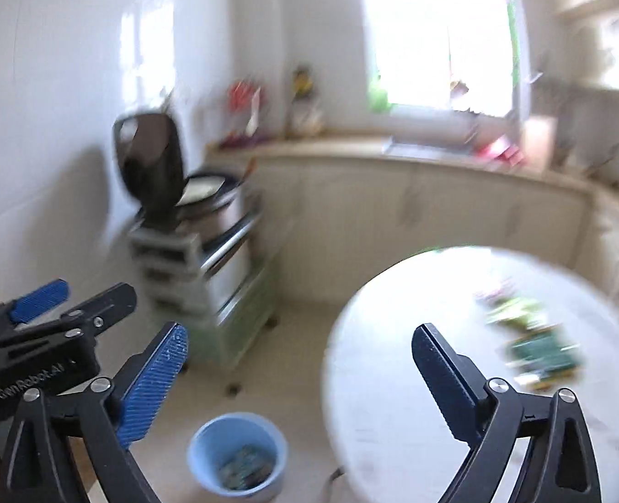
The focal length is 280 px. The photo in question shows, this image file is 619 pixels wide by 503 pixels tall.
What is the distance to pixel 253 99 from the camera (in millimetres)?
1110

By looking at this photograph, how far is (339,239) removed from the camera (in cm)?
117.0

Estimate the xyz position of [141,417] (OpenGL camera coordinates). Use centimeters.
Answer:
(-5.3, -5.3, -6.6)

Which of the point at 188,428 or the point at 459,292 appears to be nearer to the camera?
the point at 459,292

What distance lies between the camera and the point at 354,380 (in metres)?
0.283

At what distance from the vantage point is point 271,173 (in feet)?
3.637

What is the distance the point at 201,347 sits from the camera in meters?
0.960

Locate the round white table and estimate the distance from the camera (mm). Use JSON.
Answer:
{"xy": [397, 387], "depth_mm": 269}

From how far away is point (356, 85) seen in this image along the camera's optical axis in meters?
1.329

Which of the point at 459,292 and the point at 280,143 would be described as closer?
the point at 459,292

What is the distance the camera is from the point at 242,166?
1.130 m

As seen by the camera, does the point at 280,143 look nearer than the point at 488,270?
No

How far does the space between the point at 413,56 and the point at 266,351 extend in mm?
1742

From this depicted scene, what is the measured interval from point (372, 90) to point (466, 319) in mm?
1395

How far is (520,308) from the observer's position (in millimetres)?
341

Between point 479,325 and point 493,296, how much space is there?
0.277ft

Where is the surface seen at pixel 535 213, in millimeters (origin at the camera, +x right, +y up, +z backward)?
(917, 148, -867)

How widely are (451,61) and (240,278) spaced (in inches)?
63.46
